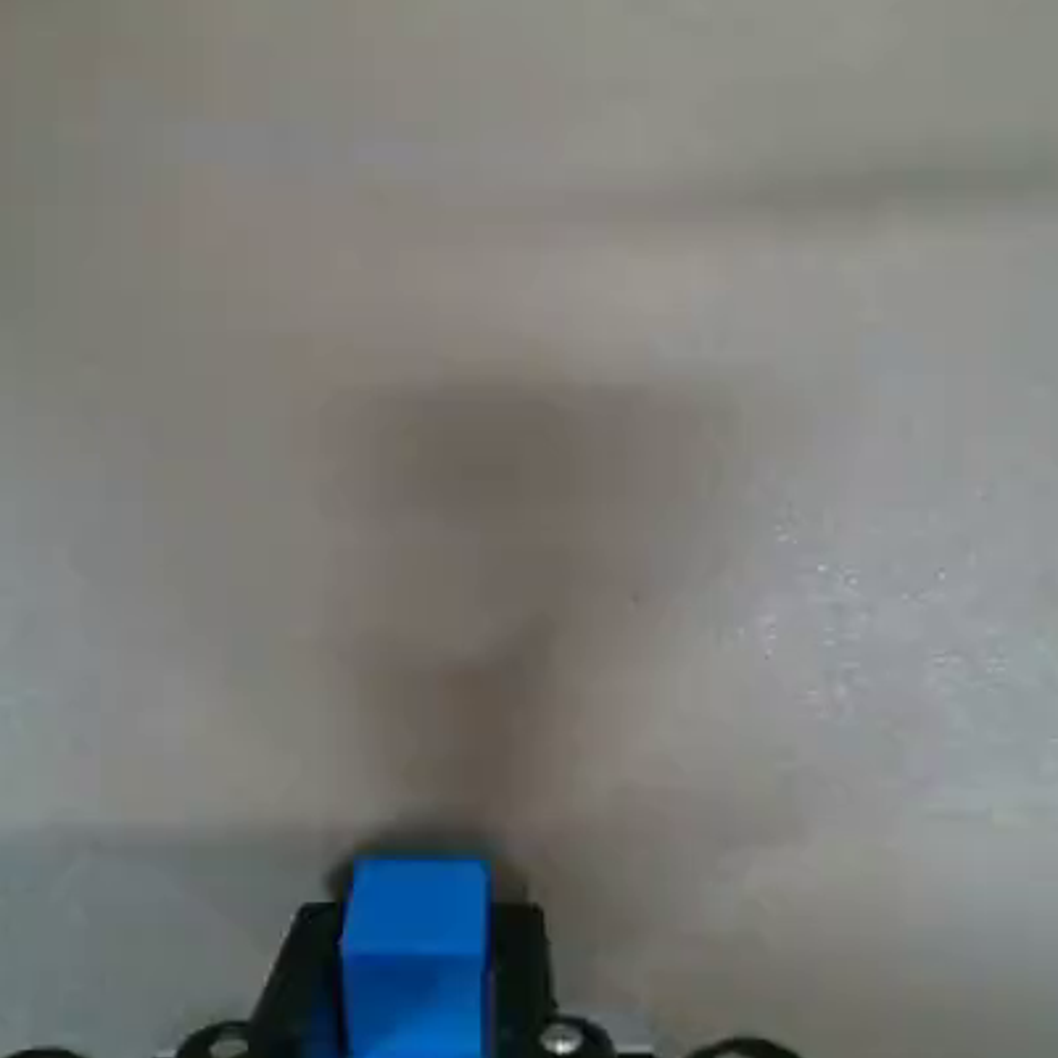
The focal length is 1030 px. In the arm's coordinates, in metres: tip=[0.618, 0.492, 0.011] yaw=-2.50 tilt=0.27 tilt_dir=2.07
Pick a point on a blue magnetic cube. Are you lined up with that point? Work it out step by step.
Blue magnetic cube: at (418, 919)
Going straight down, the gripper lands at: (427, 948)
Error right in the picture: about 0.000 m
Error up in the picture: about 0.017 m
Picture right, in the arm's axes = (cos(yaw), sin(yaw)) = (cos(-2.50), sin(-2.50)) = (-0.801, -0.598)
Picture up, in the arm's axes = (-sin(yaw), cos(yaw)) = (0.598, -0.801)
Move = error right * picture right + error up * picture up = 0.000 * (-0.801, -0.598) + 0.017 * (0.598, -0.801) = (0.010, -0.014) m
Target = tip + move = (0.618, 0.492) + (0.010, -0.014) = (0.628, 0.478) m
Length of the move = sqrt(0.010^2 + (-0.014)^2) = 0.017 m
Lined up (within 0.02 m)? 0.017 < 0.02, so yes
